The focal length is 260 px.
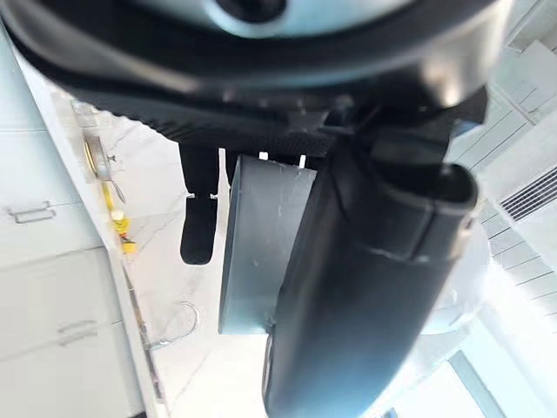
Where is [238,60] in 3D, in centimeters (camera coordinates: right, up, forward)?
(-0.9, 2.8, 4.6)

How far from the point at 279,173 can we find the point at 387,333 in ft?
0.215

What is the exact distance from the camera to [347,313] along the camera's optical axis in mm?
59

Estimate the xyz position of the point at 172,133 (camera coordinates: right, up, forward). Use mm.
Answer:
(-32, 23, 72)

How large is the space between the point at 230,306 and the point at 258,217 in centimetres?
3.3

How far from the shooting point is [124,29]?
1.63 inches

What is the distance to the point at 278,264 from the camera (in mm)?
90

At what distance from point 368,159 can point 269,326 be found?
0.227ft

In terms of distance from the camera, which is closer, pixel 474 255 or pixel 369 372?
pixel 369 372

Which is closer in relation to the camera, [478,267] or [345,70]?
[345,70]

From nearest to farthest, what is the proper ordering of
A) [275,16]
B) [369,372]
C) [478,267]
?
[275,16] < [369,372] < [478,267]

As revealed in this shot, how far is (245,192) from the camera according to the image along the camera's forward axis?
95mm

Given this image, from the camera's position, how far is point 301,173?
0.342 feet

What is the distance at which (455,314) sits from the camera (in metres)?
0.107

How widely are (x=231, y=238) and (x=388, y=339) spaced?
0.189 feet

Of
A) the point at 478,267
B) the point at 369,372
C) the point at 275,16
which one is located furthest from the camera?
the point at 478,267

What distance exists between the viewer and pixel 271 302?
0.091m

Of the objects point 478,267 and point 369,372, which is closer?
point 369,372

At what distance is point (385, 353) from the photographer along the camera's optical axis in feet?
0.207

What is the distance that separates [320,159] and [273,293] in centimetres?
5.0

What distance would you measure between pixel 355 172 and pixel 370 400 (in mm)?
62

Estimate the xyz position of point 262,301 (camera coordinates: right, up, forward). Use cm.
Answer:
(-1.0, -2.8, 9.1)

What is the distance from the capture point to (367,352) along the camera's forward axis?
0.208 feet
